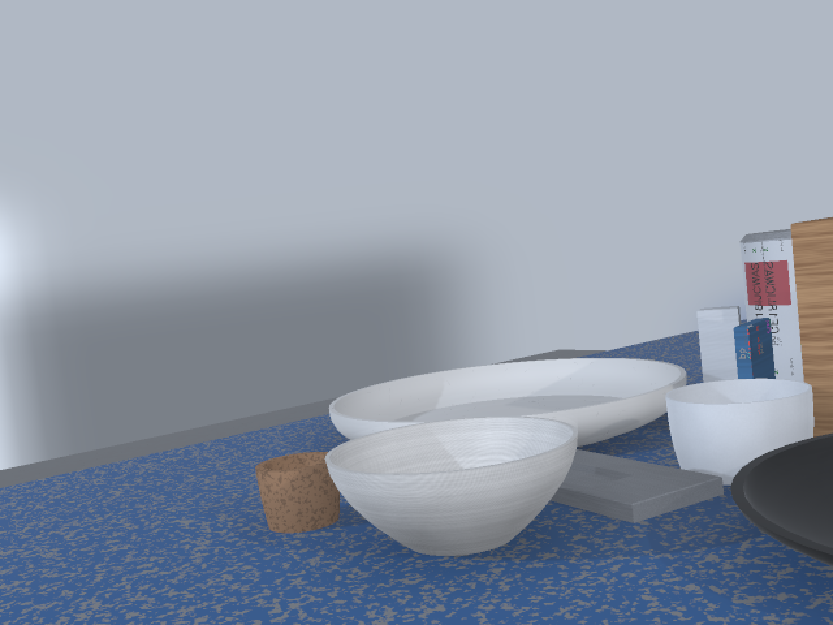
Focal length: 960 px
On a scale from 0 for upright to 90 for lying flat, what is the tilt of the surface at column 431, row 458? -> about 32°
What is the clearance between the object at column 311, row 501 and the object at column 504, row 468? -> about 1.9 cm
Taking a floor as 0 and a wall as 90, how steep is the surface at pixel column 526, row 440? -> about 66°
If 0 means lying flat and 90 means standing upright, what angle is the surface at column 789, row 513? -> about 24°
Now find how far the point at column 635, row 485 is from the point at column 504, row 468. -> about 10.2 cm
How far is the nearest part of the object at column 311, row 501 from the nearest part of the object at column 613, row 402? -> about 7.2 cm
